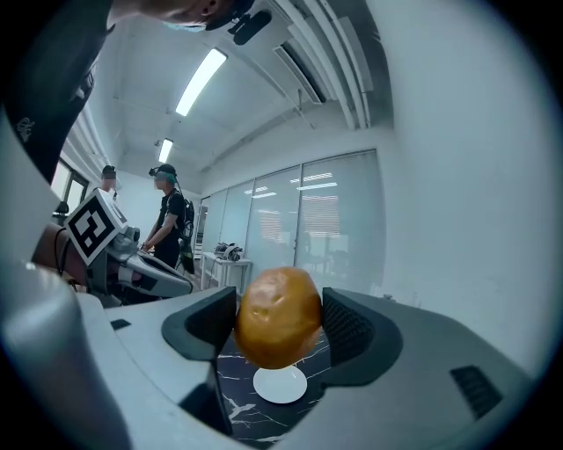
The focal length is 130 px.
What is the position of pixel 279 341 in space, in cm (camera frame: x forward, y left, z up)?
(6.5, 0.1, -7.2)

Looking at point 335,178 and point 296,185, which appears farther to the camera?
point 296,185

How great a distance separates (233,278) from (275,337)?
2.632 meters

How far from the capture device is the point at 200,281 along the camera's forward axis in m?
2.568

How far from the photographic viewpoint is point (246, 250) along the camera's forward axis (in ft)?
8.159

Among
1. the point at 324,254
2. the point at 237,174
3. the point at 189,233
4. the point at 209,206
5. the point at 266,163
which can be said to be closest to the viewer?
the point at 189,233

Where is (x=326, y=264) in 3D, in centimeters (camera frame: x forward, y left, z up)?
(153.1, -56.0, -50.1)

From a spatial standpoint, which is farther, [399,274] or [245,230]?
[245,230]

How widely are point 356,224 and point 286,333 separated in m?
1.588

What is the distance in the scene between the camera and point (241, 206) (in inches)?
112.42

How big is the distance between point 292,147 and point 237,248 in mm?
2043

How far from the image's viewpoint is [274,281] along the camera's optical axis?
0.087 metres

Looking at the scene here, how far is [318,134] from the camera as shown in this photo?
74.06 inches

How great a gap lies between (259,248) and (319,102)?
7.803 feet

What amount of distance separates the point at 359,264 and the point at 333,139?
5.804 feet

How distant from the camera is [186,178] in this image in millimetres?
4064

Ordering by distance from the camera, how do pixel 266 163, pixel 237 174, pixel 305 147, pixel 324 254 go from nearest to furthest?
pixel 324 254
pixel 305 147
pixel 266 163
pixel 237 174

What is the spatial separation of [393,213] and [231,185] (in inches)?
131.83

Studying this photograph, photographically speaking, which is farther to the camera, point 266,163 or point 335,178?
point 266,163

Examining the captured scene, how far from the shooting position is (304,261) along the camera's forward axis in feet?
5.634

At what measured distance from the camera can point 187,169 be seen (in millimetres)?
4052

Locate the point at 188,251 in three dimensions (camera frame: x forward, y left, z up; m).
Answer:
(1.350, 1.079, -0.335)

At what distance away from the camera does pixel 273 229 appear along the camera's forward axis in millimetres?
2159
